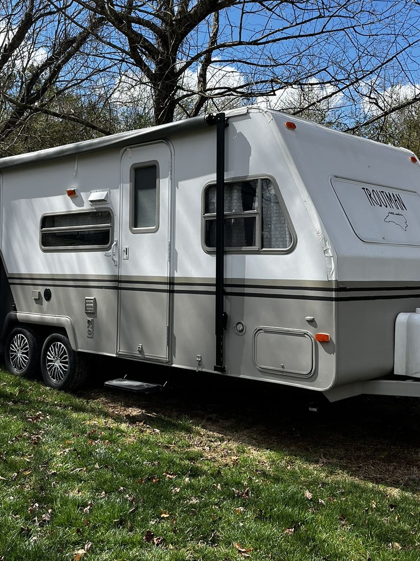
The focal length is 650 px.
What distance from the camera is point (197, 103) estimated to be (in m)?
11.2

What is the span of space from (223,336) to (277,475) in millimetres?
1318

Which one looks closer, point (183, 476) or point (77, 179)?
point (183, 476)

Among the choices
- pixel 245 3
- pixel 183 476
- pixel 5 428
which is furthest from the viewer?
pixel 245 3

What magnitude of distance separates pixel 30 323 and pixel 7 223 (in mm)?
1428

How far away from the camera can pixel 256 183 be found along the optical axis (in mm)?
5899

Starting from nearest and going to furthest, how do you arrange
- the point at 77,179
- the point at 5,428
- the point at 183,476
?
the point at 183,476 → the point at 5,428 → the point at 77,179

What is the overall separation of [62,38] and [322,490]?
33.9ft

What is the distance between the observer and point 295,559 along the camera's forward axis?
4204 millimetres

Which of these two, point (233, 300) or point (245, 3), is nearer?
point (233, 300)

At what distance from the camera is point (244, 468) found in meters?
5.81

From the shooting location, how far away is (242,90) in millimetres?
10903

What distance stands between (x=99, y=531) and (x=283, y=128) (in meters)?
3.59

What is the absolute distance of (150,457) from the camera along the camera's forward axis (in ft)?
19.4

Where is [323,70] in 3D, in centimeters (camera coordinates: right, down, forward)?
(180, -333, 1004)

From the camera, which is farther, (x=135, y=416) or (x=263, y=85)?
(x=263, y=85)

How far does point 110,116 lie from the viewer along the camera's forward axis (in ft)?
40.7

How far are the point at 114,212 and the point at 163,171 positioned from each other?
0.92 meters

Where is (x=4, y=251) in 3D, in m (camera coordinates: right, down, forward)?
(-2.87, -0.40, 8.97)

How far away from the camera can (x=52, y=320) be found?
8234 millimetres

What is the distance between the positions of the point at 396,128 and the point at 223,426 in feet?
22.0

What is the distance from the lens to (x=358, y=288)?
5.54 metres

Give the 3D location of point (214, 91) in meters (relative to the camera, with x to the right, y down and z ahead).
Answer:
(0.09, -3.32, 11.15)
